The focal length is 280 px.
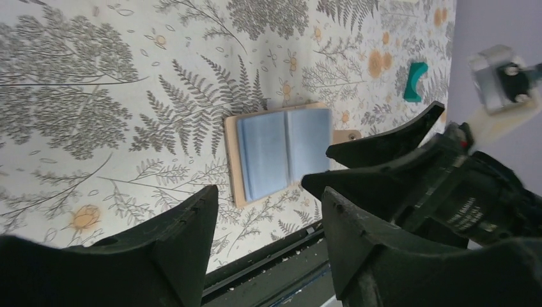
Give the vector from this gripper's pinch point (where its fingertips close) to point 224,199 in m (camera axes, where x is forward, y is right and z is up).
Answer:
(0.155, -0.051, -0.029)

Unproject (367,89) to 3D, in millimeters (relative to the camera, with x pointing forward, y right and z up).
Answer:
(462, 161, 113)

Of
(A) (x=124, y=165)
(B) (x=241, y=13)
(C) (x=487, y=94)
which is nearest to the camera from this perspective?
(C) (x=487, y=94)

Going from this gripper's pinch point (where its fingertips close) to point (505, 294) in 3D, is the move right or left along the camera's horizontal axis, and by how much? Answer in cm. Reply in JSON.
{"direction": "right", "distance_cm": 3.3}

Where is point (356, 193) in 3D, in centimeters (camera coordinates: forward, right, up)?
(22.6, 7.0, -3.0)

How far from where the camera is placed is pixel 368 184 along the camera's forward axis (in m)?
0.218

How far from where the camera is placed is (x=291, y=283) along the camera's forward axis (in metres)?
0.400

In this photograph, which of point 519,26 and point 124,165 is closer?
point 124,165

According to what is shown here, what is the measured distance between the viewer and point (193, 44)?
10.15 inches

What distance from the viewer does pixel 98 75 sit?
21.2cm

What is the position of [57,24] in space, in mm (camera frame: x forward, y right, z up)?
(192, -152, 93)

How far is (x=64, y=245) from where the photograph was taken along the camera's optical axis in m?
0.213

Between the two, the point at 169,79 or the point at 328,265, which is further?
the point at 328,265

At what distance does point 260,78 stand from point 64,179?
209 mm

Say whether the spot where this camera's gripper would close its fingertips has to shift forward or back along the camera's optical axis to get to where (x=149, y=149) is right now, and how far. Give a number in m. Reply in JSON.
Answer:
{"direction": "forward", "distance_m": 0.096}

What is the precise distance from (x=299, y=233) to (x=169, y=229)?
0.336 m

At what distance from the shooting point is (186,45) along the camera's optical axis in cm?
25.4

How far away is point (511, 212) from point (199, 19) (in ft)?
0.996

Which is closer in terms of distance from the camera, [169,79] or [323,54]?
[169,79]

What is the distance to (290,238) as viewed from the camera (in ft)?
1.276

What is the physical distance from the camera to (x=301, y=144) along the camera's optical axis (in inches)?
14.02

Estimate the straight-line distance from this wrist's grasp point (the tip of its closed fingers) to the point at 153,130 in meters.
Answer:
0.147

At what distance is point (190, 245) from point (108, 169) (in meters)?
0.168

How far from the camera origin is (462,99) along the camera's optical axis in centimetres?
70.6

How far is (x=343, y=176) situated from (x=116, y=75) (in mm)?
202

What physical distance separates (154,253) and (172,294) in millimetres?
21

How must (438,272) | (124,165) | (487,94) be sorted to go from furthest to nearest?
(124,165), (487,94), (438,272)
